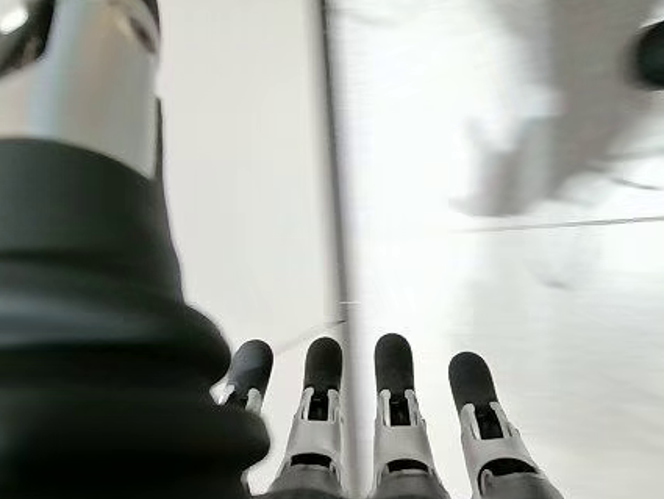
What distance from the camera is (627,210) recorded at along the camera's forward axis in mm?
518

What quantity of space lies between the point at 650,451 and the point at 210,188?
0.52 m

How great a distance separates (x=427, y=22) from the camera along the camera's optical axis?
1.969ft

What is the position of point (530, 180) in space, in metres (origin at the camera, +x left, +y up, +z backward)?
(-0.228, 0.078, -0.563)

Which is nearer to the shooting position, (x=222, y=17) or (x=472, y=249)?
(x=222, y=17)

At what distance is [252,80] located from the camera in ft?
1.57

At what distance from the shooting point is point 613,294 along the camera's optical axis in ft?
1.74

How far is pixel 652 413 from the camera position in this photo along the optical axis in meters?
0.52

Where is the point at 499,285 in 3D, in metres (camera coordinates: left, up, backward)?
(-0.202, -0.044, -0.586)

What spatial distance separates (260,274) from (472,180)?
0.944 ft

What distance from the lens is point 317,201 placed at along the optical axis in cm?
57.3

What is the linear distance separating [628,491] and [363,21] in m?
0.62

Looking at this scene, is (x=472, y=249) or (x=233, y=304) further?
(x=472, y=249)

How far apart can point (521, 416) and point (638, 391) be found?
0.12 m

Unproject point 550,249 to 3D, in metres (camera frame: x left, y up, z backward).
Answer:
(-0.250, -0.001, -0.557)

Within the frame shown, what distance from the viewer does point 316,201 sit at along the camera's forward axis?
1.867ft

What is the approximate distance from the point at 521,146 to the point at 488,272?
0.498 feet

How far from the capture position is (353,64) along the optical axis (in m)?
0.64

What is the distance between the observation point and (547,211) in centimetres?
55.6

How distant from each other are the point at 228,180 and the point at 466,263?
0.31 m

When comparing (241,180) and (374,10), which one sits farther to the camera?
(374,10)
